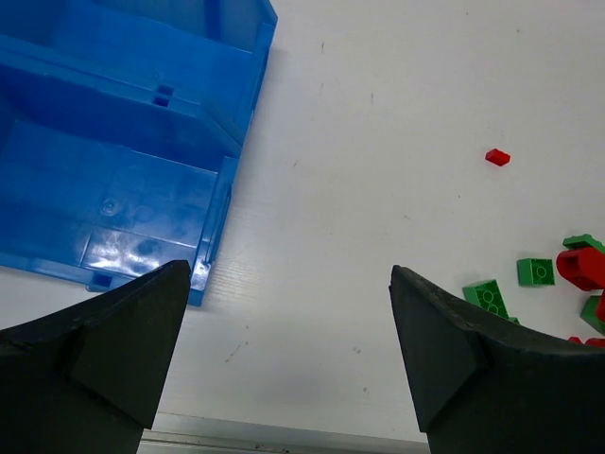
What's the depth to the bright blue plastic bin at [118, 167]?
A) 37 centimeters B) 18 centimeters
Answer:
A
What's the depth to the small green plastic brick at [536, 271]?
A) 43 centimeters B) 68 centimeters
Answer:
A
Find the distance between the bright blue plastic bin at [118, 167] and the small green plastic brick at [536, 271].
A) 48 centimeters B) 87 centimeters
Answer:
A
What's the actual width across the small green plastic brick at [536, 271]?
A) 4 centimeters B) 2 centimeters
Answer:
A
